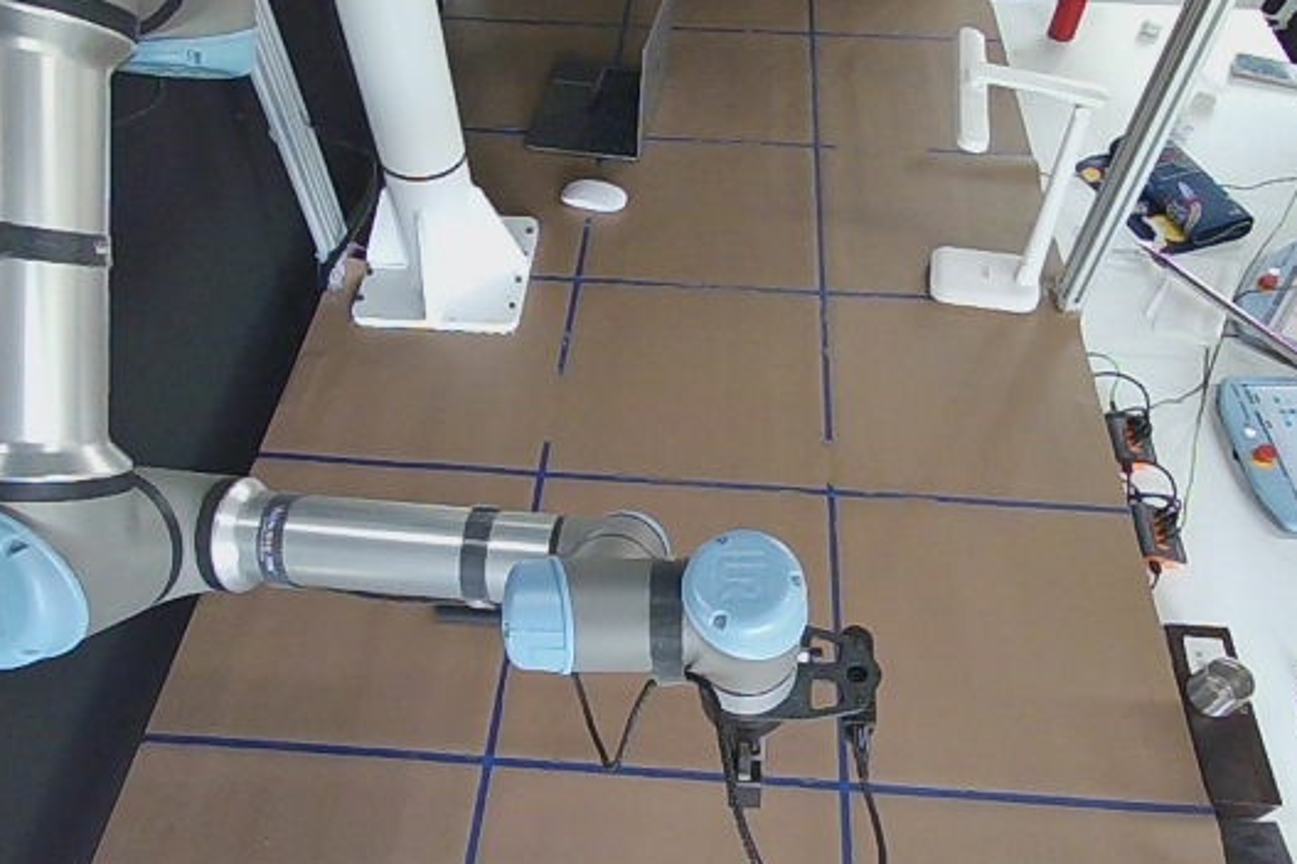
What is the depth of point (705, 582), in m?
0.548
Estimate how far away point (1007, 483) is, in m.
1.249
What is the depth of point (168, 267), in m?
1.167
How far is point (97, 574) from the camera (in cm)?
60.4
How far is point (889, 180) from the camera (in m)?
1.635
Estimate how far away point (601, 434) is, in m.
1.295
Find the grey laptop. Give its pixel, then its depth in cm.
(594, 112), 173.8 cm
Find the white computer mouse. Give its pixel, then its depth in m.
(591, 195), 1.575 m
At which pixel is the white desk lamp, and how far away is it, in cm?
(965, 276), 145.2 cm
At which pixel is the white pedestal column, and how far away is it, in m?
(441, 254), 1.381 m
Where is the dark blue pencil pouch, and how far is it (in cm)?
(1182, 203), 171.6 cm
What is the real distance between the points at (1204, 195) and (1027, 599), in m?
1.064
